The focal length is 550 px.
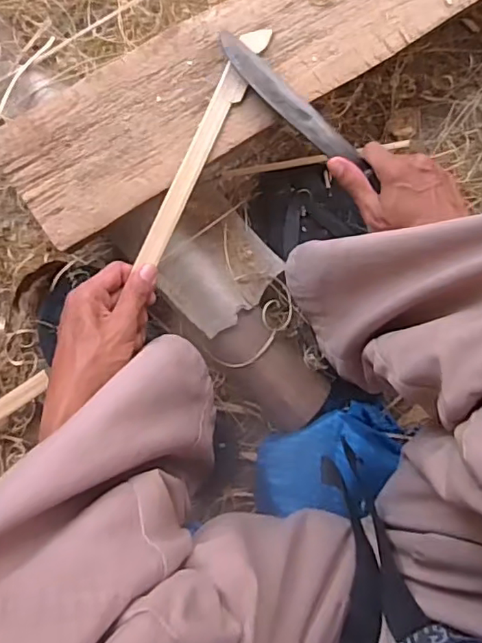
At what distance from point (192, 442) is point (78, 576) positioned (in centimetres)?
19.4

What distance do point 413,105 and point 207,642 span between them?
1.870ft

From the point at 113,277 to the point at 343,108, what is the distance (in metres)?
0.32

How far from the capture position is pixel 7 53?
1.711 ft

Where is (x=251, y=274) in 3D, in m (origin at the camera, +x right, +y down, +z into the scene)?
(0.011, -0.055, 0.571)

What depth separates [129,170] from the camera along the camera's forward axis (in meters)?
0.48

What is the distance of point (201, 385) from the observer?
48.4 centimetres

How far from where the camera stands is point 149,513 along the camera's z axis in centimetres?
31.9

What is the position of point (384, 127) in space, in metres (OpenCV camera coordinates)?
(0.164, -0.226, 0.592)

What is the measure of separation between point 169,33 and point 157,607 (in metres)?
0.45

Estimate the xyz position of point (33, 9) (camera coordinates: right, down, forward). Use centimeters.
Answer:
(-23.3, -35.1, 56.5)

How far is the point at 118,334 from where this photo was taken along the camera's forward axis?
0.44 metres

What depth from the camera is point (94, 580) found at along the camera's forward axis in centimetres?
23.7

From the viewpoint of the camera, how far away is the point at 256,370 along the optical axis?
0.57m

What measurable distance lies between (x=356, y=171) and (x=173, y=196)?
166 mm

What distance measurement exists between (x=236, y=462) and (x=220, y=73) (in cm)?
41.1

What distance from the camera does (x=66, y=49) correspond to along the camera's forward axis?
55.2 centimetres

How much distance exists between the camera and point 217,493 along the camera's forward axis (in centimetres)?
63.0
